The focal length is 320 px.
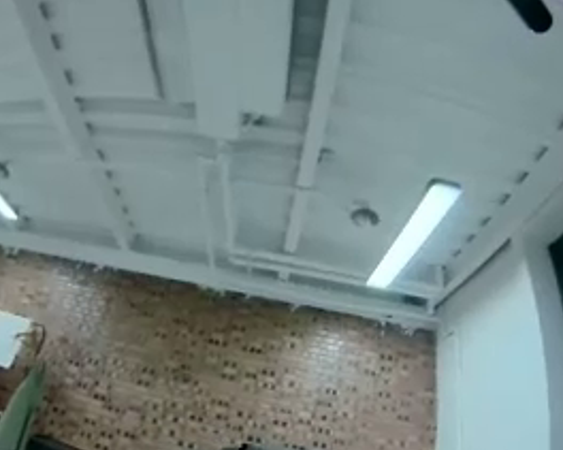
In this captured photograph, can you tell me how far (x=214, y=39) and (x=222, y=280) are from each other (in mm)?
2222

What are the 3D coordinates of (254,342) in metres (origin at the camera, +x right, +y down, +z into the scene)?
(-0.231, 1.078, 2.826)

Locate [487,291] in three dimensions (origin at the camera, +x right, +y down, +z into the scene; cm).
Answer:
(171.3, 48.3, 245.7)

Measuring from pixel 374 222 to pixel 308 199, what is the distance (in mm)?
509

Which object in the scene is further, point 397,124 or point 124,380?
point 124,380

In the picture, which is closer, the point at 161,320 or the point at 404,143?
the point at 404,143

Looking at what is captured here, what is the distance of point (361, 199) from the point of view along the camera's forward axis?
2.565 metres

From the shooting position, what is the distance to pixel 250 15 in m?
1.364

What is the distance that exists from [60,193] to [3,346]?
167.7 cm

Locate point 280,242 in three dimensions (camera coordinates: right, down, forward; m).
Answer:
(-0.007, 0.161, 3.110)

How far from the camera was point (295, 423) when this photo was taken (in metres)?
2.399

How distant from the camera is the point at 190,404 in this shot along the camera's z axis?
239.3cm

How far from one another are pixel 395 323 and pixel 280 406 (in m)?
1.430

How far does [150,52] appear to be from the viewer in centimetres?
158.0

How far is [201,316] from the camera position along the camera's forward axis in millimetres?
2926

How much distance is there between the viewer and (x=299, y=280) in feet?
10.669

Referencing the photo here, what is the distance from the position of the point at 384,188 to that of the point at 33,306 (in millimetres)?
3587

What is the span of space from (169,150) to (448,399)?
124.76 inches

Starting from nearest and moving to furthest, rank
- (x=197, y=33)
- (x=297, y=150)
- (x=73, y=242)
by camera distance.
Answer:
(x=197, y=33)
(x=297, y=150)
(x=73, y=242)

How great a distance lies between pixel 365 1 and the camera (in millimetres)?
1513

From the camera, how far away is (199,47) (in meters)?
1.476

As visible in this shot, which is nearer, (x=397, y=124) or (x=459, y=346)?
(x=397, y=124)

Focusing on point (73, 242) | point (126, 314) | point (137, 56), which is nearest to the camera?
point (137, 56)
